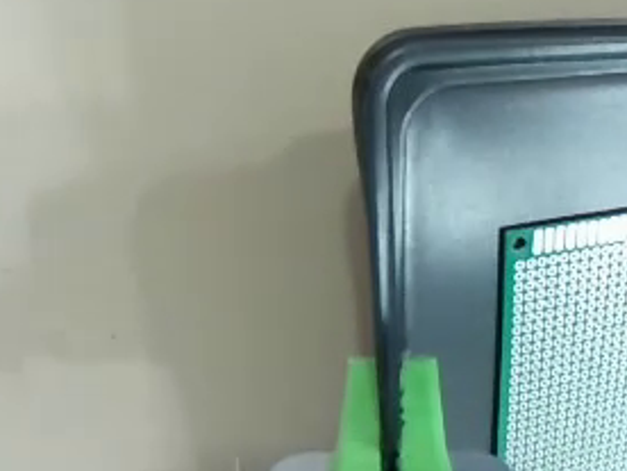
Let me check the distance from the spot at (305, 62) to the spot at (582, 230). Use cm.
6.2 cm
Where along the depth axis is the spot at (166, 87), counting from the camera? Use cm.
15.4 cm
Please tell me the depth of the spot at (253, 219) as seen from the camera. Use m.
0.165 m
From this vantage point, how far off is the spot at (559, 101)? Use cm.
14.0 cm
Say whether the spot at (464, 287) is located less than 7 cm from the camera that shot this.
No
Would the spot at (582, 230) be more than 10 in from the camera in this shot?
No
